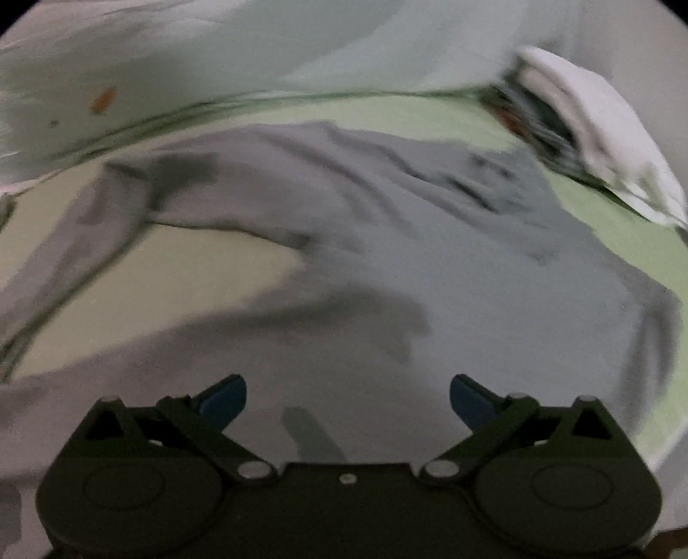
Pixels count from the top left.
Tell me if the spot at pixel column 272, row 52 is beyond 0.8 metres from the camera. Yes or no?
no
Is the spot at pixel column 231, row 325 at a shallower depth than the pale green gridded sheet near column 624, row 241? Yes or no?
yes
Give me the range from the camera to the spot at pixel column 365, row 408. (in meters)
Its depth is about 0.188 metres.
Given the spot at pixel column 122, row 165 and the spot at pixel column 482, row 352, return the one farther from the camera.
I'd go with the spot at pixel column 122, row 165.
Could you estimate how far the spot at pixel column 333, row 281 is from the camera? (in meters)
0.240 metres from the camera.
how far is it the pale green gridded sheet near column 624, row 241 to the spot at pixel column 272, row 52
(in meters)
Around 0.570 metres.
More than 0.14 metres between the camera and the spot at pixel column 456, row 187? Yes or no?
yes
